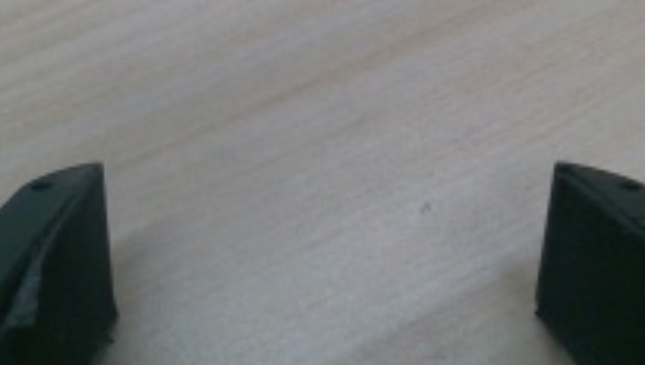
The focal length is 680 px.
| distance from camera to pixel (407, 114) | 5.1in |
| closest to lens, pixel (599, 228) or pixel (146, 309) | pixel (599, 228) |
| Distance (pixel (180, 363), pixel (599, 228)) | 2.5in |
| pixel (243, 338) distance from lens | 4.2in |
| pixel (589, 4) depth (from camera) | 5.8in |
